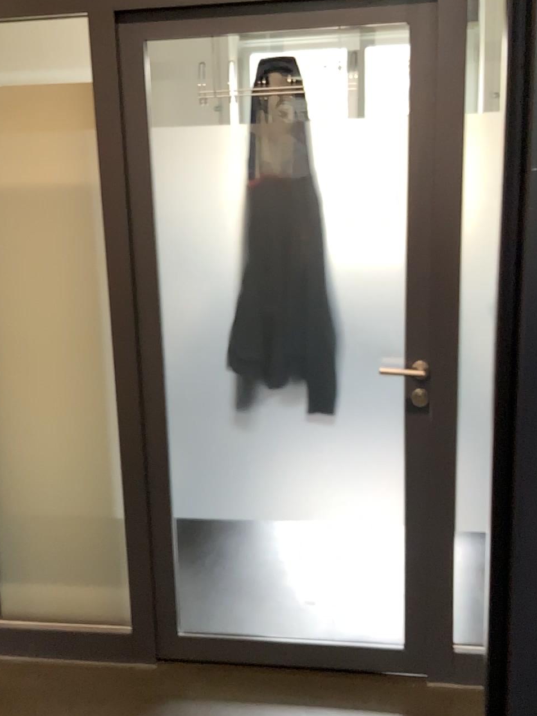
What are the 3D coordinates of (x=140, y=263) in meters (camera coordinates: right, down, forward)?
(-0.39, -0.29, 2.75)

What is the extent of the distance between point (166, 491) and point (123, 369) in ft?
1.39

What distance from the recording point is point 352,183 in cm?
265

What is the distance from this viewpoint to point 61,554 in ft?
10.3

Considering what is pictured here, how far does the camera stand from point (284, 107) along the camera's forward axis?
2.70 m

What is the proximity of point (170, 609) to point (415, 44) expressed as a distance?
6.39ft

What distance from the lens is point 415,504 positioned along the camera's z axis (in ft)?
9.16

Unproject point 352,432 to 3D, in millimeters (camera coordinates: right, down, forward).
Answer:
(257, 230, 2795)

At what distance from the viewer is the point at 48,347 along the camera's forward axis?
296 cm

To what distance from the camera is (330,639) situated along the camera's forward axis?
3.08 meters

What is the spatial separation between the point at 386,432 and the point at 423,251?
561 millimetres

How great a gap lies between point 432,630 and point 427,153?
148 cm

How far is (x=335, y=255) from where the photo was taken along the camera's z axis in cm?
270

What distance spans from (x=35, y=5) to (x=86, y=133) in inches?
14.9

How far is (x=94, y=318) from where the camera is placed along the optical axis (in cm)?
290

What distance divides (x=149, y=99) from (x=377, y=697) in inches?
76.5

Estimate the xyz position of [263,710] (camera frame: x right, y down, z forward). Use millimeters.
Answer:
(-15, 1082, 2749)

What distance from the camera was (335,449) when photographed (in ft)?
9.22
